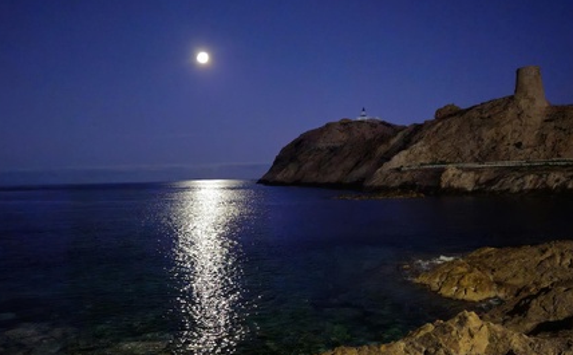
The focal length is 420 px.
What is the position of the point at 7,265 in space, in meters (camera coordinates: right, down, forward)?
(-16.46, 5.23, 23.95)

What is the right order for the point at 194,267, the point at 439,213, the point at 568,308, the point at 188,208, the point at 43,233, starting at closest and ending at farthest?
the point at 568,308
the point at 194,267
the point at 43,233
the point at 439,213
the point at 188,208

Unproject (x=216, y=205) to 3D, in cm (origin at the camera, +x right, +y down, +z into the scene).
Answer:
(-1226, 494, 7191)

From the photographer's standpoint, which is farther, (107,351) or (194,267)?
(194,267)

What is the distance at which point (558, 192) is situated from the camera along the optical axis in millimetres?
59956

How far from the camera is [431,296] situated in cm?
1598

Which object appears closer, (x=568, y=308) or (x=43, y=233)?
(x=568, y=308)

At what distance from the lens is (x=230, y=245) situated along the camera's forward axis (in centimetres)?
2971

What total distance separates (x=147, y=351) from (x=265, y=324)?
378 centimetres

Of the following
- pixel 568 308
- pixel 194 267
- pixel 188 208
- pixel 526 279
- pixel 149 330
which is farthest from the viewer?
pixel 188 208

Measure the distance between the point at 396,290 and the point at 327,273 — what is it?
4267mm

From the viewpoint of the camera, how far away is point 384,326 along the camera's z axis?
43.4 feet

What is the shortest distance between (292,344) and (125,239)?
84.2 feet

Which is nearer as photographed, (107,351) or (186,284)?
(107,351)

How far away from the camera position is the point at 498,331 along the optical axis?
26.0 ft

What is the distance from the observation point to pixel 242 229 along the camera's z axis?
1527 inches

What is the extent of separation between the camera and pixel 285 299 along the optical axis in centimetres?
1641

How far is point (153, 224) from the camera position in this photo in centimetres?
4439

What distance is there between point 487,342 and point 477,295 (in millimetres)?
8657

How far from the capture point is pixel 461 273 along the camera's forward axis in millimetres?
16835

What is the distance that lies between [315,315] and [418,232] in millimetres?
20713

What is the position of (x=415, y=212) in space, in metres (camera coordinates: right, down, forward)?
(14.50, 3.96, 47.74)

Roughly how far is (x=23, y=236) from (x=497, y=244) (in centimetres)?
3874
